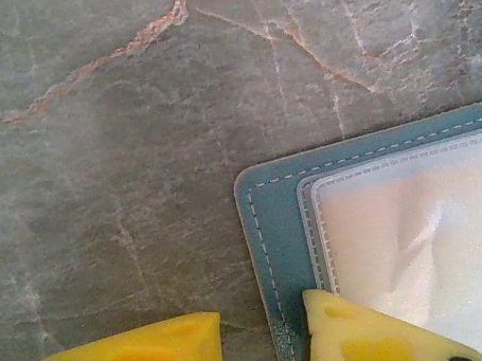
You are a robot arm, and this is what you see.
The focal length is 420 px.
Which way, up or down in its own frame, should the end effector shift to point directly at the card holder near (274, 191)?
Up
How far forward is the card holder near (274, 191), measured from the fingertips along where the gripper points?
0.9 cm
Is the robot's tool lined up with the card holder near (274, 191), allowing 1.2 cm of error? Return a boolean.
False
